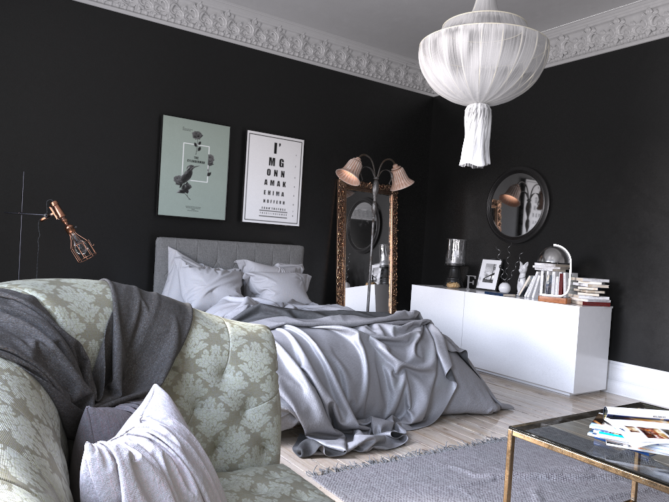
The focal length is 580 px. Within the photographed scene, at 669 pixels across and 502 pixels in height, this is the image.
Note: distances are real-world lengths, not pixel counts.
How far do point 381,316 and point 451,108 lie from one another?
3917mm

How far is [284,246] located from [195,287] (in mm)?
1451

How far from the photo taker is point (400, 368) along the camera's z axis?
4415mm

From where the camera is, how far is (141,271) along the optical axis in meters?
6.10

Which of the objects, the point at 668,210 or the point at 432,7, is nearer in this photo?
the point at 668,210

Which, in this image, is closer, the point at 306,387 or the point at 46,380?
the point at 46,380

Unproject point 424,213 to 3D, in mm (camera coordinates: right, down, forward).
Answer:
(1284, -702, 8278)

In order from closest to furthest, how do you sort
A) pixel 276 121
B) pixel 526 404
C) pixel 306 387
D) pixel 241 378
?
pixel 241 378 → pixel 306 387 → pixel 526 404 → pixel 276 121

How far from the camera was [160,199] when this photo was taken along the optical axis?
20.1ft

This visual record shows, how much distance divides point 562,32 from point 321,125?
293 centimetres

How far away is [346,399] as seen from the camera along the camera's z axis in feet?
13.0

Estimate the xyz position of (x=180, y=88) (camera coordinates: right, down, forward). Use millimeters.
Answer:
(-1652, -1867, 6218)

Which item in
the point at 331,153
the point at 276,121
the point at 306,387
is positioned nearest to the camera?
the point at 306,387

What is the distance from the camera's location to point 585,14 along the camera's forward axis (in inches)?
240

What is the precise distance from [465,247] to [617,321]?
213cm

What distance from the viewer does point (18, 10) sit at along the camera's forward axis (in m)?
5.34

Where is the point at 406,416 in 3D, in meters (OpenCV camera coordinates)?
(0.54, 1.16, 4.37)

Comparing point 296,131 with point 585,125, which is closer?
point 585,125

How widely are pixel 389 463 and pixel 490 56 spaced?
246cm

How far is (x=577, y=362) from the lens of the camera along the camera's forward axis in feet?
18.2

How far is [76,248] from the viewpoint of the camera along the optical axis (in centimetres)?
497

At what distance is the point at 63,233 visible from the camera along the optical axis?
5657 millimetres

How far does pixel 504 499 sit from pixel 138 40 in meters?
5.50
